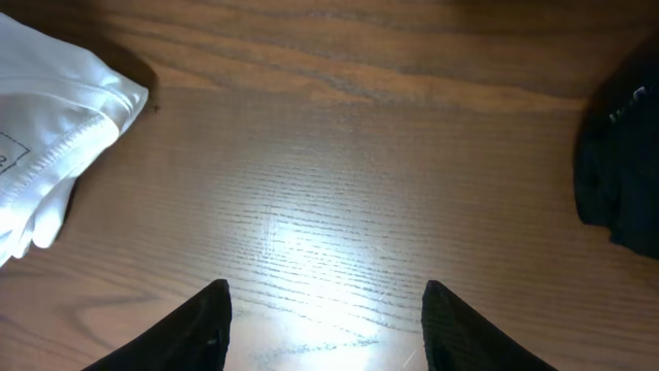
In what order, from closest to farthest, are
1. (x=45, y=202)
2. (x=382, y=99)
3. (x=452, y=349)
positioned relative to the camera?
(x=452, y=349) → (x=382, y=99) → (x=45, y=202)

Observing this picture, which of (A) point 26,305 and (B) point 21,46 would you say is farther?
(A) point 26,305

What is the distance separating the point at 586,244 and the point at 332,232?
0.169 meters

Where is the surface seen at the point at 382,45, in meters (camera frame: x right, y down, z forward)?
(0.036, -0.088, 0.213)

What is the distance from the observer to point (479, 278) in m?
0.234

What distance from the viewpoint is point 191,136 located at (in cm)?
25.1

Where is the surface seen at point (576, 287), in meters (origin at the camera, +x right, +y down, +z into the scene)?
(0.169, 0.070, 0.224)

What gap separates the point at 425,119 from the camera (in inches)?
8.57

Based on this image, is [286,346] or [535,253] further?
[286,346]

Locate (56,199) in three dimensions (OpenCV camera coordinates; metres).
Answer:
(-0.226, 0.013, 0.277)

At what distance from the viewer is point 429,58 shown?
0.687 feet

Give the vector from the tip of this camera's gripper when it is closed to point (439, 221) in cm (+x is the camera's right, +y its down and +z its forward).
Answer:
(7.8, -0.9, 13.6)

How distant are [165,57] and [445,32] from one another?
0.194m

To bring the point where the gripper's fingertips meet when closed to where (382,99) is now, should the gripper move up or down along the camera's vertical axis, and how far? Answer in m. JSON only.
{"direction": "up", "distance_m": 0.090}

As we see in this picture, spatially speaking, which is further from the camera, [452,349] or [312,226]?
[312,226]

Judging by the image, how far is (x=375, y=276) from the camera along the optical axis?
249mm

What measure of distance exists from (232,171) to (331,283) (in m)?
0.114

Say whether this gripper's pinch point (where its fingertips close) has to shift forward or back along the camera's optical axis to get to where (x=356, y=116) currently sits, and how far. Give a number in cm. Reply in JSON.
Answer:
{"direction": "forward", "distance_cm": 13.1}

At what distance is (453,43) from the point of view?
0.673 feet

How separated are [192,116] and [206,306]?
0.201 meters

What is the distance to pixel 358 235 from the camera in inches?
9.61

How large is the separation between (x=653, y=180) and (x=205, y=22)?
27.5 centimetres

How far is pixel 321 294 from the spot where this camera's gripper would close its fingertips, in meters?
0.173

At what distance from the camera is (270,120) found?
23.7 centimetres

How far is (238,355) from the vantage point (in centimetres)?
28.9

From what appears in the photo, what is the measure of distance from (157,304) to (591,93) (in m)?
0.360

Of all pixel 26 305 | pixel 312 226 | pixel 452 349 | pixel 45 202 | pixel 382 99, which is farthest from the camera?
pixel 26 305
